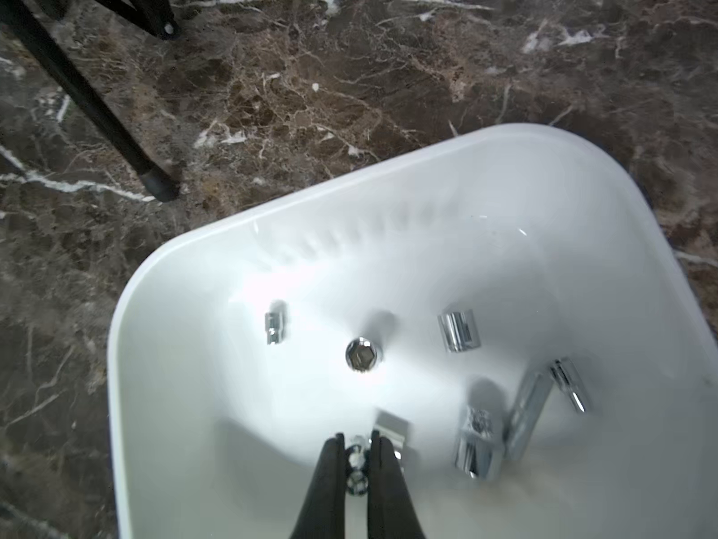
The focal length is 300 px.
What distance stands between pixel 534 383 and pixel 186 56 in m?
0.347

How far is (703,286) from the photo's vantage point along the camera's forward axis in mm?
172

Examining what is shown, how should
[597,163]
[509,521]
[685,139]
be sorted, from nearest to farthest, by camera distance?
[597,163] < [509,521] < [685,139]

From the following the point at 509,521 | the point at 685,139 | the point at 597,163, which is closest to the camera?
the point at 597,163

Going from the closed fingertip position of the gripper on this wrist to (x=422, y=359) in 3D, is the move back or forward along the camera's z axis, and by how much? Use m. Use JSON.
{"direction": "forward", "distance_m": 0.086}

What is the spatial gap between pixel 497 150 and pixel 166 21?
0.271 metres

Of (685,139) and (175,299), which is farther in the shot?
(685,139)

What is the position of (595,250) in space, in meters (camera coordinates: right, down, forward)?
(0.107, -0.008, 0.139)

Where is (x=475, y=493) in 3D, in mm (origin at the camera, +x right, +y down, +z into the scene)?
(65, 116, 167)

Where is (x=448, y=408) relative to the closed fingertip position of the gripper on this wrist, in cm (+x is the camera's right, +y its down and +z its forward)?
(5.2, 2.2, 8.0)

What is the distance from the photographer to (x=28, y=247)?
9.60 inches

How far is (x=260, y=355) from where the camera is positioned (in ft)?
0.634

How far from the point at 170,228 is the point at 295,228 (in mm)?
123

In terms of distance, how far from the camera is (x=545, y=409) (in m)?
0.166

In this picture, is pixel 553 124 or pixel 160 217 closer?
pixel 553 124

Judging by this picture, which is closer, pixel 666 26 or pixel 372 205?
pixel 372 205

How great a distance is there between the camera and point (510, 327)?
0.176 meters

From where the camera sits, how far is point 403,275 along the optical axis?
0.188 metres

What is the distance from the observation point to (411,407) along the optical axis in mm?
177

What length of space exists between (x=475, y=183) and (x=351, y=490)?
0.488 feet

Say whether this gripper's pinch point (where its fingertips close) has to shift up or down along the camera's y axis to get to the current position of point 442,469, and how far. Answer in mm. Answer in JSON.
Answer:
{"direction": "down", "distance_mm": 52}

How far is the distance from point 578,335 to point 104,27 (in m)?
0.445

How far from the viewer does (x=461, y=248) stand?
0.188 meters

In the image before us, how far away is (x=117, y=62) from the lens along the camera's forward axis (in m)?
0.269

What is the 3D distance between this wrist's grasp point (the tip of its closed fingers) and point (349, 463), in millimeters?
19

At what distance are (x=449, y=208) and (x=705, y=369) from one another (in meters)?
0.122

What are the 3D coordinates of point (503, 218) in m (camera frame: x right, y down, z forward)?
(0.087, -0.029, 0.186)
